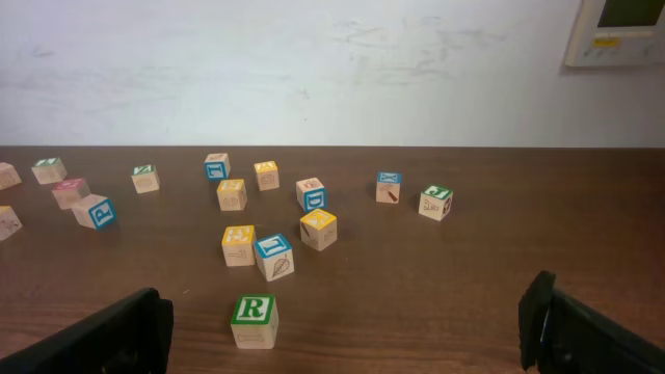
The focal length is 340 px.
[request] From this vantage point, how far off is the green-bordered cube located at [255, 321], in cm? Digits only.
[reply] 25.9
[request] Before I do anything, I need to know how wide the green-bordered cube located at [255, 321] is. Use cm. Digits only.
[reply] 3.6
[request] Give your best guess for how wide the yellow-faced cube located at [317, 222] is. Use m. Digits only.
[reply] 0.041
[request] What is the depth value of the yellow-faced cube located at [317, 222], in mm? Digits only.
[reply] 370
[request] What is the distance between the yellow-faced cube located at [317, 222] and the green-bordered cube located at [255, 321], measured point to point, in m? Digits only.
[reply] 0.135
